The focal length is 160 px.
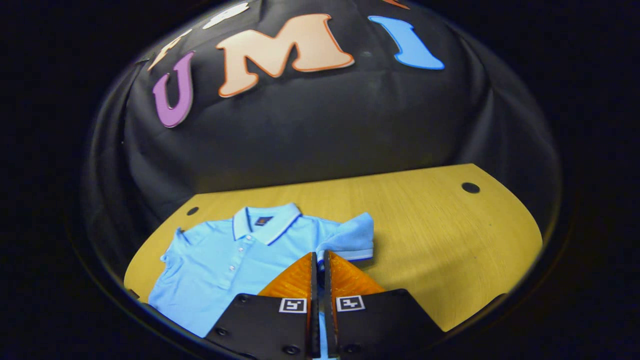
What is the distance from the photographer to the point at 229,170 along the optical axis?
0.465m

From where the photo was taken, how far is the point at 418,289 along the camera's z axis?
0.132 metres

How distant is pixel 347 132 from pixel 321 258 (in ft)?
1.137

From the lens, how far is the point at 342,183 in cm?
43.6

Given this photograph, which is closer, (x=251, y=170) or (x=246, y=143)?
(x=246, y=143)

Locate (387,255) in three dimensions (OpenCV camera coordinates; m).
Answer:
(0.100, 0.120, 0.201)

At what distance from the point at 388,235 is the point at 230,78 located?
569 millimetres

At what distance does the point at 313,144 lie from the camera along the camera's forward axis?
0.408 metres

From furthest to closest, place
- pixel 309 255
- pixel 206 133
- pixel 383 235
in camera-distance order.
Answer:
pixel 206 133 → pixel 383 235 → pixel 309 255

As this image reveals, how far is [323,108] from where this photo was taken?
35.2 centimetres

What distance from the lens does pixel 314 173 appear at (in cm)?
46.0

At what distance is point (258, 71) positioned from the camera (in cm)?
29.4

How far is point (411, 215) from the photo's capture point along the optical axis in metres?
0.266

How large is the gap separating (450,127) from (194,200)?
98.7 centimetres

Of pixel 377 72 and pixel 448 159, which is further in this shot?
pixel 448 159

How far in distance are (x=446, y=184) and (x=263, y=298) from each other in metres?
0.450

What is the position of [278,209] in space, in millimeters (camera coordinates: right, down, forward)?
(-97, 65, 357)

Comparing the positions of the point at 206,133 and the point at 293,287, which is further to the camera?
the point at 206,133

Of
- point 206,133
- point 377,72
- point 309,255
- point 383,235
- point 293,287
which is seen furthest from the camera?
point 206,133

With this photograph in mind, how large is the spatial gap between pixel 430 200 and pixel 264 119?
46.2 cm

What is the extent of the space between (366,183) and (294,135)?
238 mm

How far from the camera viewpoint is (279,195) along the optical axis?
0.439 metres

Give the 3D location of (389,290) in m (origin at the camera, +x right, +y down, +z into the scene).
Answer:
(0.089, 0.153, 0.147)
